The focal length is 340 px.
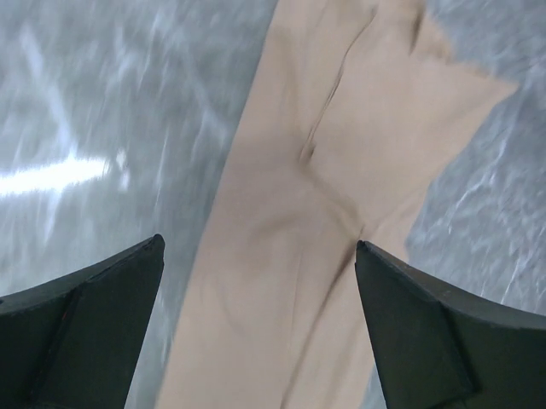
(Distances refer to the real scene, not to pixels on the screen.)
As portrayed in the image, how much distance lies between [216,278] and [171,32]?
0.21 meters

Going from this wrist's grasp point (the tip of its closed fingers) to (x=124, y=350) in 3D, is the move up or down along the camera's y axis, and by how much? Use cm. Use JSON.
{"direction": "down", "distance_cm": 3.1}

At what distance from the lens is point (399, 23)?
1.155ft

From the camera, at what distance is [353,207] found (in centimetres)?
34.3

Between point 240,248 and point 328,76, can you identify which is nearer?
point 240,248

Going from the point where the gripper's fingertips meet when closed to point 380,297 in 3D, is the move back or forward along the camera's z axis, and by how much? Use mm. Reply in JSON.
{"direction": "back", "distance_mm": 33}

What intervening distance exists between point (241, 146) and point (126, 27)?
0.429 ft

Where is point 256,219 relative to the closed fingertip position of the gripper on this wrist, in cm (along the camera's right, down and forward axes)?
(-0.8, -0.6, 15.6)

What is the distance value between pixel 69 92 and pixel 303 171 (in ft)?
0.67

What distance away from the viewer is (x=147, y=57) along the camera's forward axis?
0.27 m

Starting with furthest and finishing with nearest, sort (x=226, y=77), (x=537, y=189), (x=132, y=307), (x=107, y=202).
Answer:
(x=537, y=189)
(x=226, y=77)
(x=107, y=202)
(x=132, y=307)

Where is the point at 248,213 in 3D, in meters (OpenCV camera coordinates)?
(-0.021, 0.006, 0.303)

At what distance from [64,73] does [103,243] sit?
0.441 ft

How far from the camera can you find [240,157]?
0.991 feet

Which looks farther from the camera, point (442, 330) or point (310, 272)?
point (310, 272)

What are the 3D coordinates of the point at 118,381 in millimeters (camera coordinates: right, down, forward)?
(-50, 57, 107)

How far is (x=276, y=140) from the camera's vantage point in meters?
0.31

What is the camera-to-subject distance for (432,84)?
0.35m

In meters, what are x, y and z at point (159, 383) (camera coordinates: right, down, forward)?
(-0.101, 0.160, 0.299)

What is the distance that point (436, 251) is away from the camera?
1.316ft

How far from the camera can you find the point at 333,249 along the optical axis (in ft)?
1.14

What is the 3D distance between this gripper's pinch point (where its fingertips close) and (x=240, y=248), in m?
0.16

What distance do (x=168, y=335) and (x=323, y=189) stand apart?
0.647 ft

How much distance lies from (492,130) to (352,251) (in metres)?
0.25

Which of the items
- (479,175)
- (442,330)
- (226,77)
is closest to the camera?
(442,330)

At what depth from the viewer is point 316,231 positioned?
1.080 ft
